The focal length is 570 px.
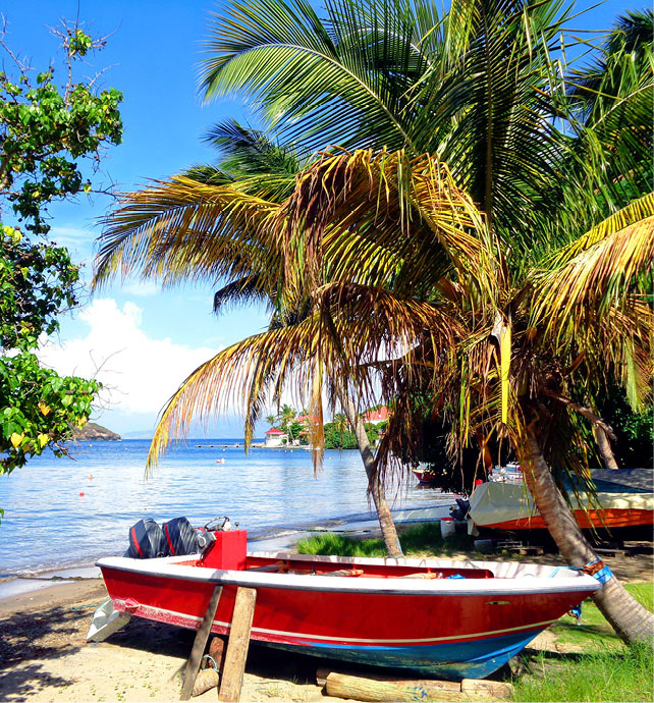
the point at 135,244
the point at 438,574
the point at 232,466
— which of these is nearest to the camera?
the point at 135,244

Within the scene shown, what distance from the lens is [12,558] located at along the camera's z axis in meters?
16.4

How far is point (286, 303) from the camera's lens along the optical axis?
4.92 metres

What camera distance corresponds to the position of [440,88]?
4.61 m

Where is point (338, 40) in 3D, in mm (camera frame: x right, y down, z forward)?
(105, -2785, 5125)

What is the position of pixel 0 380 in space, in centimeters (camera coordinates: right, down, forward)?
(-217, 19, 381)

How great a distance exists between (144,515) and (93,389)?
71.2 feet

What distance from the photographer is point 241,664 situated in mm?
5832

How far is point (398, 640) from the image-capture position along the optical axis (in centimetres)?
554

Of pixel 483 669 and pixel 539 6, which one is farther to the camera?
pixel 483 669

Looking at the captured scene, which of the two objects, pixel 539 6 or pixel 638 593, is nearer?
pixel 539 6

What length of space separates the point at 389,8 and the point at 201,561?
6.53m

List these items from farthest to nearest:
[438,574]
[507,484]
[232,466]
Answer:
[232,466]
[507,484]
[438,574]

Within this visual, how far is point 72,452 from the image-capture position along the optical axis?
4.89m

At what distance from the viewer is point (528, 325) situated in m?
4.80

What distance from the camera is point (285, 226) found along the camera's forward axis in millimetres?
3977

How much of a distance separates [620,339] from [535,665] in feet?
11.0

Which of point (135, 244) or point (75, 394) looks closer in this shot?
point (75, 394)

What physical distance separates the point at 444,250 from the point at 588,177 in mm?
1463

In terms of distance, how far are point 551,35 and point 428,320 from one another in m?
2.35

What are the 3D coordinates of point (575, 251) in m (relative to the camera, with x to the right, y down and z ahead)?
(2.05, -0.83, 4.73)

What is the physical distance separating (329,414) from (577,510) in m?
8.63

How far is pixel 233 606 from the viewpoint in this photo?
611 centimetres
